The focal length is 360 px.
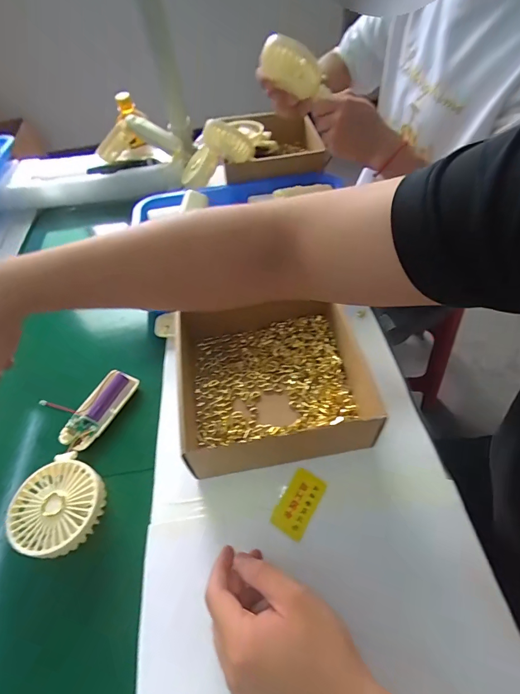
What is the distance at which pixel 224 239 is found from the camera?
0.992ft

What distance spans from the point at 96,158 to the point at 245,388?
0.651 m

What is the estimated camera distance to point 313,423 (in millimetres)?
414

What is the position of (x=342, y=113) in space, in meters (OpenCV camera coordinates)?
(0.114, -0.325, 0.504)

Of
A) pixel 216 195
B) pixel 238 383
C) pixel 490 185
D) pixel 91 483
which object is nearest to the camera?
pixel 490 185

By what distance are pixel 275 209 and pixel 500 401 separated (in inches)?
44.25

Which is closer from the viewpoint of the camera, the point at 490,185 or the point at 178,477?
the point at 490,185

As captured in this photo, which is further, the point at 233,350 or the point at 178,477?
the point at 233,350

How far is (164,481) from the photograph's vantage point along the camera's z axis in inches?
15.55

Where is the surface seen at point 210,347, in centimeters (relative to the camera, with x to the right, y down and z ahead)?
(-6.7, 0.0, 49.4)

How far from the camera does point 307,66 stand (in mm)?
507

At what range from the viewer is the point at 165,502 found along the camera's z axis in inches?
14.98

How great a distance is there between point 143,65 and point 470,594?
130.2 centimetres

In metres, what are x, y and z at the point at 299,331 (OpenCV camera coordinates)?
(0.053, -0.021, 0.484)

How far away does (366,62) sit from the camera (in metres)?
0.724

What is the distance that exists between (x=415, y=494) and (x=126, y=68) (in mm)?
1273

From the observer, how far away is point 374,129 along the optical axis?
1.650 feet

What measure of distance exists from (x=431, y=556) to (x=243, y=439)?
221 mm

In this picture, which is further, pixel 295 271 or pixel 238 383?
pixel 238 383

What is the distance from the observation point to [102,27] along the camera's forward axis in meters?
0.947

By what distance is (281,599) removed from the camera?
0.269 metres

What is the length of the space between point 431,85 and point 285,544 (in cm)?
64.2

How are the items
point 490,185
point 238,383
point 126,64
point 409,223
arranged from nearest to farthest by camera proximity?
point 490,185 < point 409,223 < point 238,383 < point 126,64
